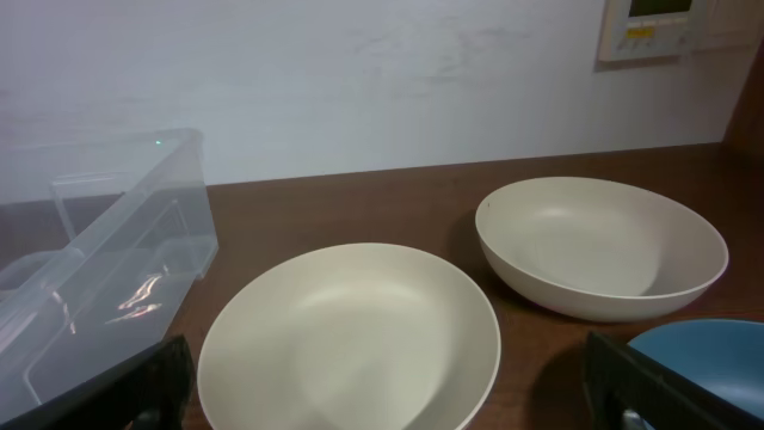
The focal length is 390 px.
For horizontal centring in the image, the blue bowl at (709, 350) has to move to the left.
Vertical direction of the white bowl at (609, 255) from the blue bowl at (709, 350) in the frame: up
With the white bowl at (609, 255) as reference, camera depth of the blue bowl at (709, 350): closer.
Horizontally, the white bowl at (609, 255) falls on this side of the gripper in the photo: right
